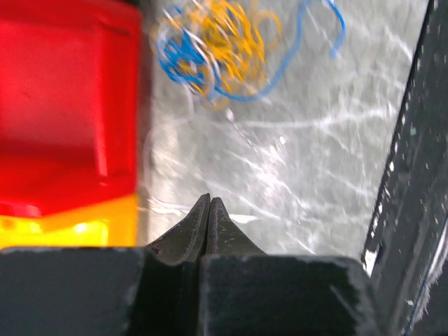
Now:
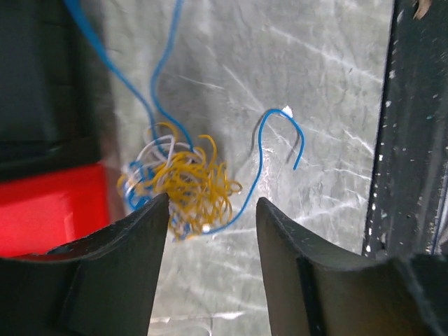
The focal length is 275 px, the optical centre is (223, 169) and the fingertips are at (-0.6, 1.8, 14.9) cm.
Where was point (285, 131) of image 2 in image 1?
[323, 18]
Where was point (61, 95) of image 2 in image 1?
out of view
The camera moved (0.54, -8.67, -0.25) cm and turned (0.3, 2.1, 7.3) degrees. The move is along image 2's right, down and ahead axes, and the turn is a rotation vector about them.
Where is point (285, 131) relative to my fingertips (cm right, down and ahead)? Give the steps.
Match in image 1: (323, 18)
Lens distortion: small
Without the rotation = (323, 18) rotated by (-0.3, -2.1, -7.3) degrees = (292, 11)
Disparity in y = 11 − 131 = -120 px
Pixels from centre = 11 − 169 = -158 px
Depth = (focal length × move down − pixels from centre × move ahead) / disparity = (275 × (-8.67) − (-158) × (-0.25)) / (-120) = (-2384.25 − 39.5) / (-120) = -2423.75 / (-120) = 20.2 cm
Right of the camera = (x − centre x) × depth / focal length = (285 − 223) × 20.2 / 275 = 4.6 cm
Down from the camera = (y − centre y) × depth / focal length = (131 − 169) × 20.2 / 275 = -2.8 cm
Offset = (right, down, depth) − fingertips = (4.6, -2.8, 20.2) − (-0.6, 1.8, 14.9) = (5.2, -4.6, 5.3) cm
If I closed now, would that point be between the fingertips? no
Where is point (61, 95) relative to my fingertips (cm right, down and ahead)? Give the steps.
Match in image 1: out of view, so can't triangulate
Depth ≈ 14.6 cm
Right of the camera = (x − centre x) × depth / focal length = (61 − 223) × 14.6 / 275 = -8.6 cm
Down from the camera = (y − centre y) × depth / focal length = (95 − 169) × 14.6 / 275 = -3.9 cm
Offset = (right, down, depth) − fingertips = (-8.6, -3.9, 14.6) − (-0.6, 1.8, 14.9) = (-8.0, -5.7, -0.3) cm
If I closed now, would that point be between the fingertips? no
